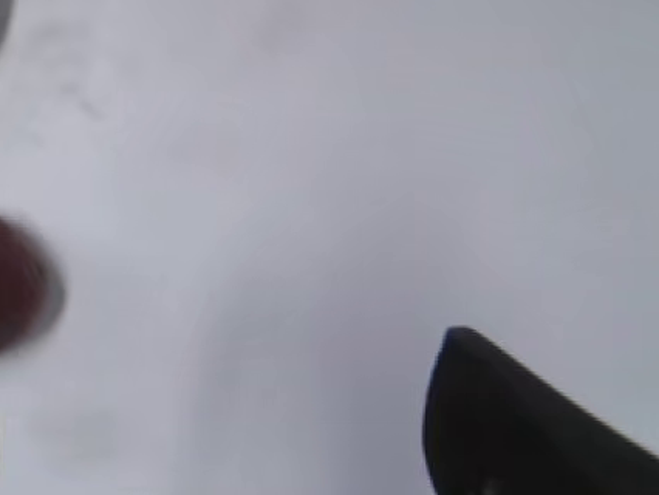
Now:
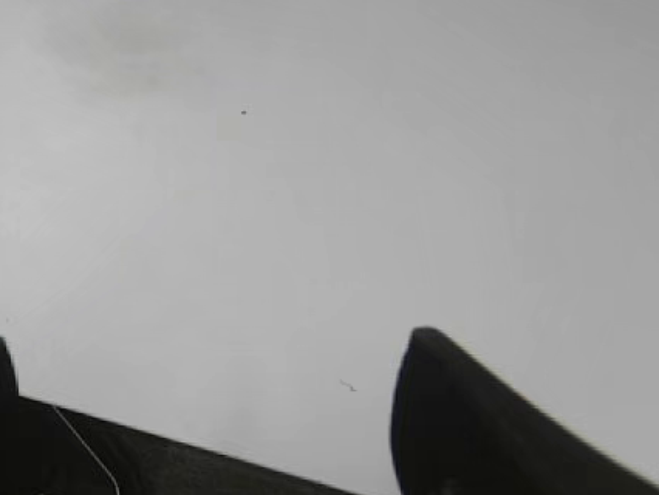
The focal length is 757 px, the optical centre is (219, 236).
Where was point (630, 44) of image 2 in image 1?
hidden
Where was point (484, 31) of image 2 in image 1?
[393, 402]
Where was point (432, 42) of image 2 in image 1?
[352, 414]
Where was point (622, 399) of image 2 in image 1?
out of view
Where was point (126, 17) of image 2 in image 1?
[108, 413]
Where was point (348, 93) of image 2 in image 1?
[288, 461]
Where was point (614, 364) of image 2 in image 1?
out of view
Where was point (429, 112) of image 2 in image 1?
[351, 471]
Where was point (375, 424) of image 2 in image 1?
out of view
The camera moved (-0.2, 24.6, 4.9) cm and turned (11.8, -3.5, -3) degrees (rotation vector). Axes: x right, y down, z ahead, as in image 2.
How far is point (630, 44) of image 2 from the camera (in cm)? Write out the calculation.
In image 1: hidden, so can't triangulate
Estimated depth ≈ 30.3 cm
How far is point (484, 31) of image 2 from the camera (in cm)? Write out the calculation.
In image 1: (393, 402)
Lens distortion: small
Without the rotation = (393, 402) rotated by (-11.8, 3.5, 3) degrees = (443, 591)
Shift in y = 591 − 31 = 560 px
Pixels from centre = 591 − 236 = 355 px
Depth = (focal length × move down − pixels from centre × move ahead) / shift = (757 × 24.6 − 355 × 4.9) / 560 = (18622.2 − 1739.5) / 560 = 16882.7 / 560 = 30.1 cm
